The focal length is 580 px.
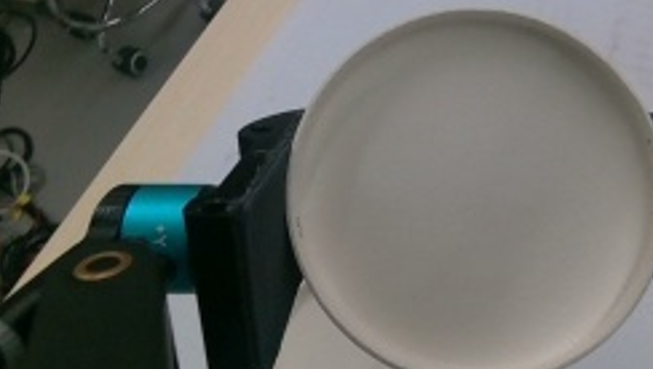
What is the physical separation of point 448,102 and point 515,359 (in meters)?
0.034

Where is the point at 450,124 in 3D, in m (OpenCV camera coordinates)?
(0.016, -0.008, 0.073)

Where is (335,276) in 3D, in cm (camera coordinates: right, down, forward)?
(0.2, 1.2, 7.8)

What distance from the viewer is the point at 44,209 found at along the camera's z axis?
1.255 m

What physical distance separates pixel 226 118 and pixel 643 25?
1.012 ft

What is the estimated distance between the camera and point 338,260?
7.8 cm

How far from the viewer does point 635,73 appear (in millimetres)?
362

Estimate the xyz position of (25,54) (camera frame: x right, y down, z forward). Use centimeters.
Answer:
(-67.9, -30.1, 143.9)

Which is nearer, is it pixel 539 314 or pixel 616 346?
pixel 539 314

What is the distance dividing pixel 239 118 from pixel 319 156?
0.371 meters

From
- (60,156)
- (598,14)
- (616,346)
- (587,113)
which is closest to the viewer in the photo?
(587,113)

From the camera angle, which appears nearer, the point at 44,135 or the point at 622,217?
the point at 622,217

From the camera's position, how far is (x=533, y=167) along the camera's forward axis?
0.072 metres

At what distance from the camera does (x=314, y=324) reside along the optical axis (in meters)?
0.229

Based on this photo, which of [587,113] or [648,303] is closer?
[587,113]

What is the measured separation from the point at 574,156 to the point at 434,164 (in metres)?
0.018

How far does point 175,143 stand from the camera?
1.540 ft

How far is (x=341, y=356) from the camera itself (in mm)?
220

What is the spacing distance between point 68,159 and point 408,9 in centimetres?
103.7

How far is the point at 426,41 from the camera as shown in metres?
0.072

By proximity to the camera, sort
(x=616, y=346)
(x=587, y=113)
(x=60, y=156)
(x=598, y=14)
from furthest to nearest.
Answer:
(x=60, y=156)
(x=598, y=14)
(x=616, y=346)
(x=587, y=113)

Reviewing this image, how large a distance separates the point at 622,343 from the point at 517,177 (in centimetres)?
29.1

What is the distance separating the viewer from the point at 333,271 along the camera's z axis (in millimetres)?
78
